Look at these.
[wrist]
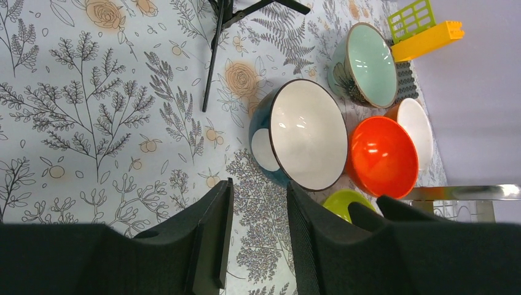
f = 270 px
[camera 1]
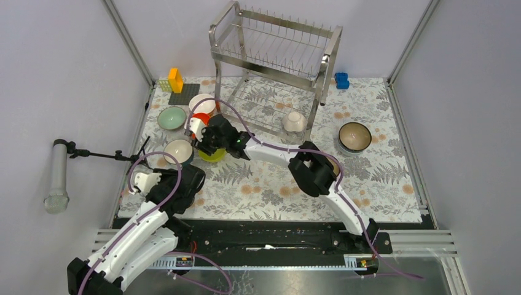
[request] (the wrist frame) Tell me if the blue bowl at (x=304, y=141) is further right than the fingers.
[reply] yes
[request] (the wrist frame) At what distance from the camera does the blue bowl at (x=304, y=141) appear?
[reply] 330 mm
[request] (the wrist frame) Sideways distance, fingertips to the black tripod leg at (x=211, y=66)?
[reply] left: 45 mm
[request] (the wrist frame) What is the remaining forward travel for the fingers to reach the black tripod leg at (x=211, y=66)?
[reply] 142 mm
